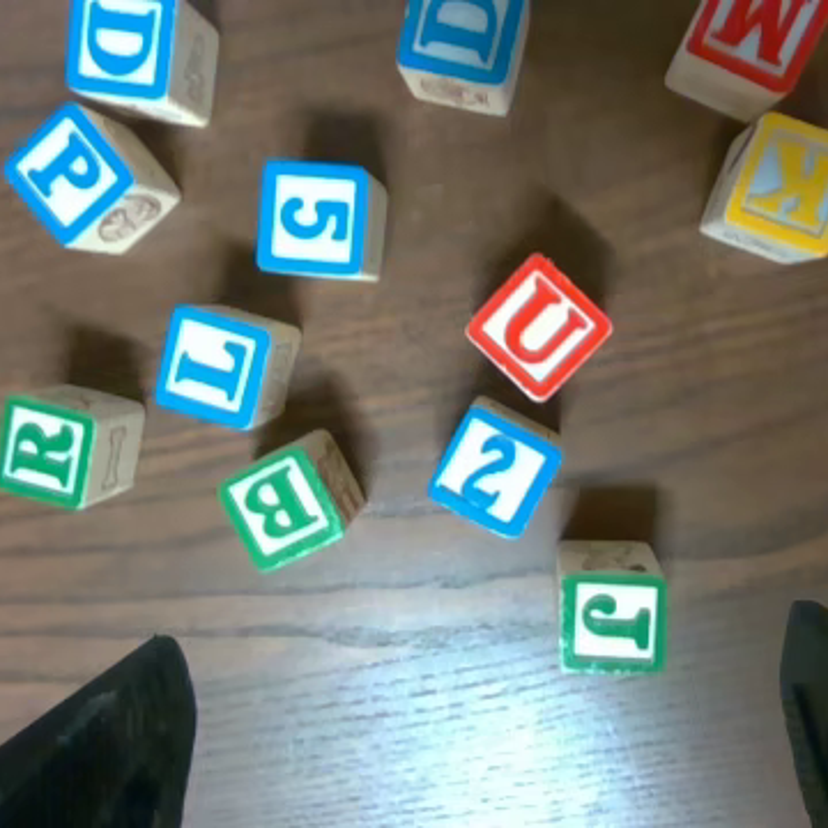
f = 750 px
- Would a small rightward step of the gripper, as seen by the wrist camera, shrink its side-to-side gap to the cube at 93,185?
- no
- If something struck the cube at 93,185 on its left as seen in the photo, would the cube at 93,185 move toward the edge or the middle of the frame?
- the middle
